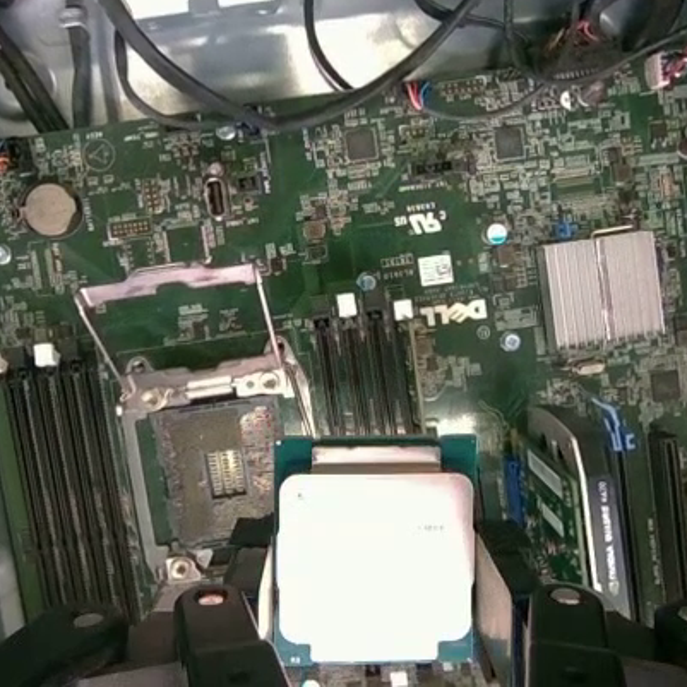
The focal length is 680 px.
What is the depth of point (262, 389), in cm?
26.9
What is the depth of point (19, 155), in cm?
25.3
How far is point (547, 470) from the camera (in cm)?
22.9
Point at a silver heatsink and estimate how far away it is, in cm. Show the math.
Location: (600, 283)
Edge pixels: (544, 298), (660, 282)
Size in the image = sqrt((660 - 544)^2 + (298 - 282)^2) = 117 px
Real size: about 4.7 cm
Depth = focal length * real size / size in the image = 680 * 4.7 / 117 = 27.3 cm
